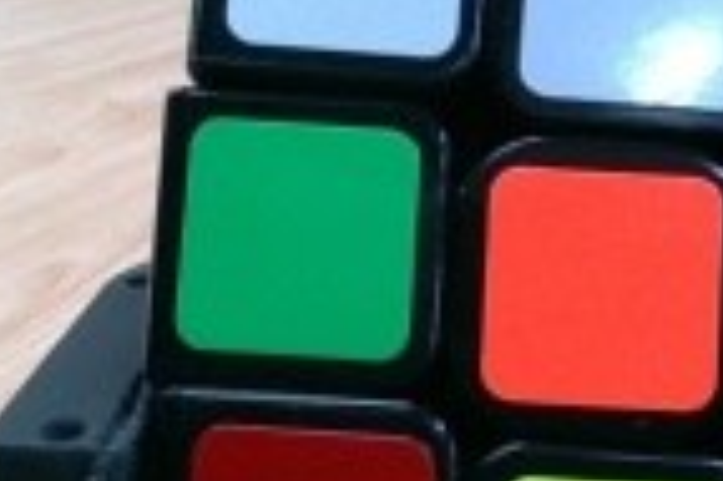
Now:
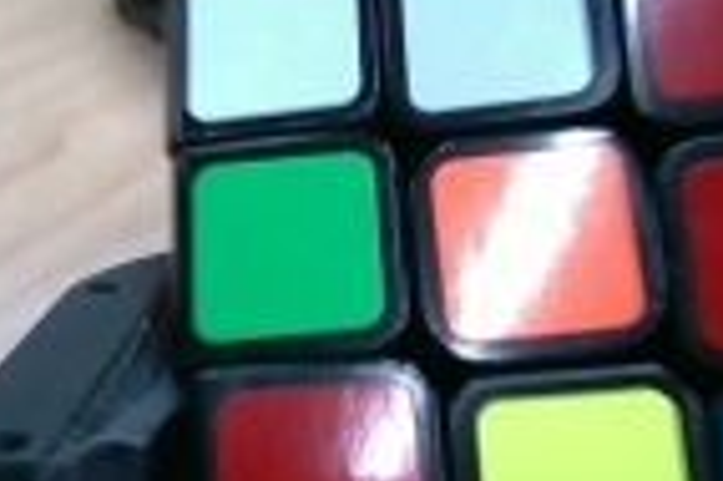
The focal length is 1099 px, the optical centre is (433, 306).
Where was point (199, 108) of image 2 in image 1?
moved
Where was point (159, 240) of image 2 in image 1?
out of view
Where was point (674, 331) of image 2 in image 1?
moved
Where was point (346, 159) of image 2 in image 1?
moved
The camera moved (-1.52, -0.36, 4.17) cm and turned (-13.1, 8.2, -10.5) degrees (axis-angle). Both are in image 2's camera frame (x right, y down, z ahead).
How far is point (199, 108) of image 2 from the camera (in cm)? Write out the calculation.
Match in image 1: it moved, so can't triangulate
Depth ~ 8.7 cm
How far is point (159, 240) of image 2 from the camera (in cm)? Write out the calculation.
Match in image 1: out of view, so can't triangulate
Depth ~ 22.6 cm
